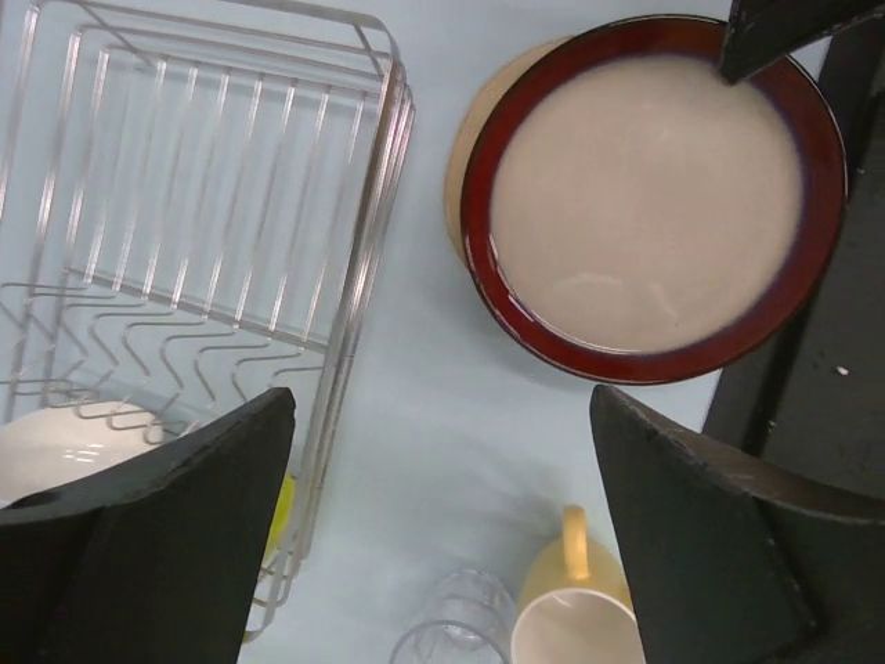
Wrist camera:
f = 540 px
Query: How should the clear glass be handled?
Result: Gently, with a light grip
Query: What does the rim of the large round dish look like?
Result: It is a glossy, dark reddish-brown band around a beige center.
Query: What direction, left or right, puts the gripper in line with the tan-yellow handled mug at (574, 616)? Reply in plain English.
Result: It's right for the tan-yellow handled mug at (574, 616).
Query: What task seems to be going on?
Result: The robot seems to be sorting dishes around a drying rack.
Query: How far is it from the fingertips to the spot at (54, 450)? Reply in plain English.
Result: Looks like 416 mm.
